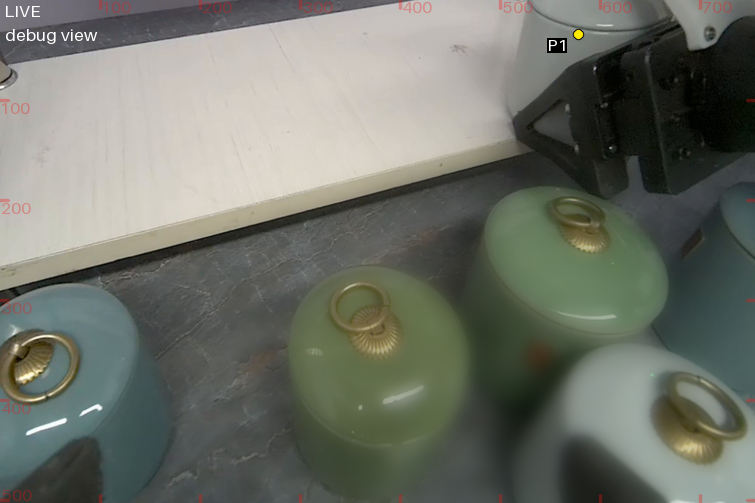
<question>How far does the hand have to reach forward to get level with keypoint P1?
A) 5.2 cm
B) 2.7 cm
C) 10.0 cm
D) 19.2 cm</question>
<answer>D) 19.2 cm</answer>
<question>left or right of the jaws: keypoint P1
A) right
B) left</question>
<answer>A) right</answer>
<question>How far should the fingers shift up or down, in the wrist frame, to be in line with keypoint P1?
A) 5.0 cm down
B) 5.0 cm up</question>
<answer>B) 5.0 cm up</answer>
